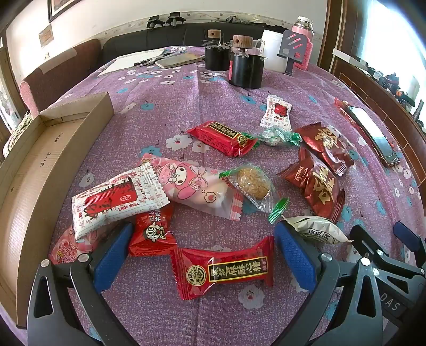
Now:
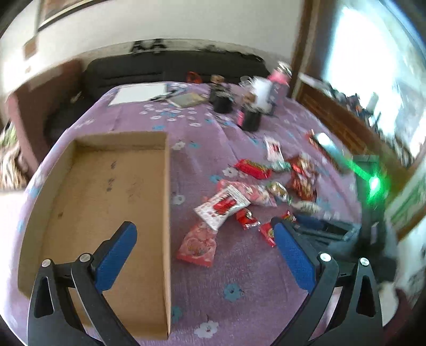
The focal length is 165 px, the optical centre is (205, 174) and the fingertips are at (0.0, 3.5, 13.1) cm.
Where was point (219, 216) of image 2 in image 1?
[86, 218]
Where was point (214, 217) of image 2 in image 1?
[80, 217]
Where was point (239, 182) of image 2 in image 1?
[173, 157]
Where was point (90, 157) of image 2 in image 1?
[49, 131]
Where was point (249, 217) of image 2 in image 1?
[153, 235]
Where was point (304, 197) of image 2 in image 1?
[319, 204]
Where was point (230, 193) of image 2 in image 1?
[136, 179]
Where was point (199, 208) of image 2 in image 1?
[75, 198]
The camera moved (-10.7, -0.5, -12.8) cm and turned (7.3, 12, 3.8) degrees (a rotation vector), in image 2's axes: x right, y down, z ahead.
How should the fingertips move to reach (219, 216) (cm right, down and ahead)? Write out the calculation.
Same point in image 1: (86, 218)
Lens distortion: too large to triangulate
Depth ≈ 19.0 cm
Right of the camera = (x − centre x) × depth ÷ focal length = (219 − 205) × 19.0 ÷ 165 = 1.6 cm
Down from the camera = (y − centre y) × depth ÷ focal length = (216 − 174) × 19.0 ÷ 165 = 4.8 cm
Offset = (right, down, depth) − fingertips = (1.6, 4.8, 19.0) − (0.0, 3.5, 13.1) = (1.6, 1.3, 5.9) cm
Is that point where the fingertips would close? no
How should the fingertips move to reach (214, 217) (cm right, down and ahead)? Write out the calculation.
Same point in image 1: (80, 217)
Lens distortion: too large to triangulate
Depth ≈ 18.9 cm
Right of the camera = (x − centre x) × depth ÷ focal length = (214 − 205) × 18.9 ÷ 165 = 1.0 cm
Down from the camera = (y − centre y) × depth ÷ focal length = (217 − 174) × 18.9 ÷ 165 = 4.9 cm
Offset = (right, down, depth) − fingertips = (1.0, 4.9, 18.9) − (0.0, 3.5, 13.1) = (1.0, 1.4, 5.8) cm
Is that point where the fingertips would close? no
